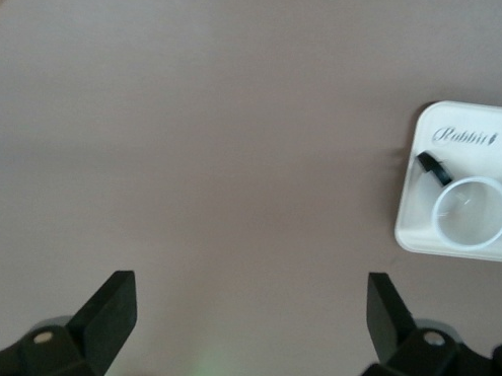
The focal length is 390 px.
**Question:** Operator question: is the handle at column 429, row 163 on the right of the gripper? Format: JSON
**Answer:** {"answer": true}

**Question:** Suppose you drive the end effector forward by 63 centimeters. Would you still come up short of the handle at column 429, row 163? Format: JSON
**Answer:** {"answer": false}

